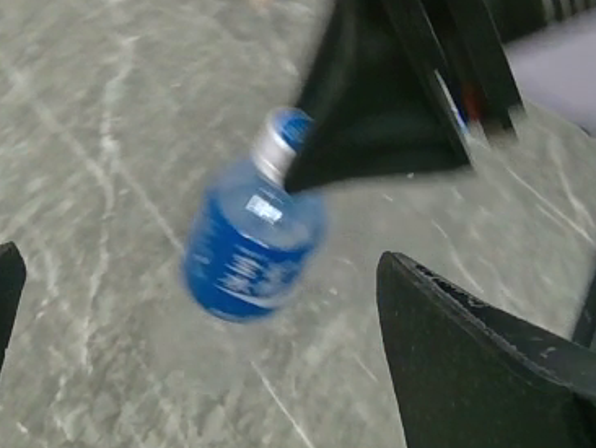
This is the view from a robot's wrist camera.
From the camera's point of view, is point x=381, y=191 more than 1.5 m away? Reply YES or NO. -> NO
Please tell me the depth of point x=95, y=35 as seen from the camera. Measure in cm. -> Approximately 64.0 cm
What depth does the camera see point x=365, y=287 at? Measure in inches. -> Approximately 22.1 in
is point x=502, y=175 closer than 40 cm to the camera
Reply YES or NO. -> NO
